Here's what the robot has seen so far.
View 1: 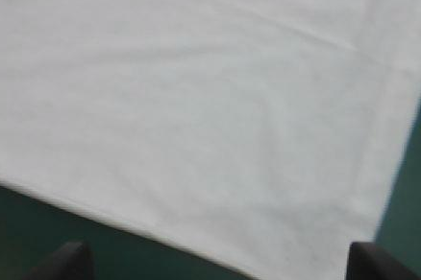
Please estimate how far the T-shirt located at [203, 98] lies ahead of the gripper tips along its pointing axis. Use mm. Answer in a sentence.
It's 182 mm.
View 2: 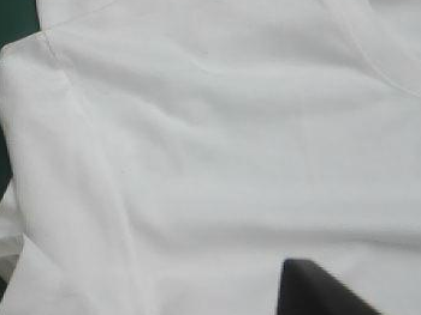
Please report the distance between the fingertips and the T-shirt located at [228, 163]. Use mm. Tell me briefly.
About 214 mm straight-line.
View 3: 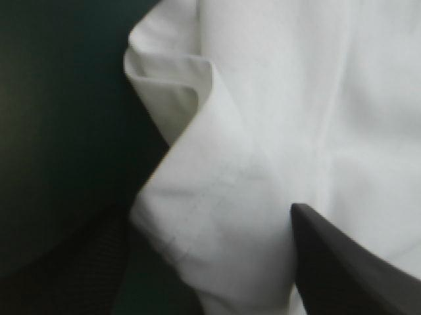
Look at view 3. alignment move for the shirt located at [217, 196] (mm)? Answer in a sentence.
Go 1 mm right and 22 mm up.
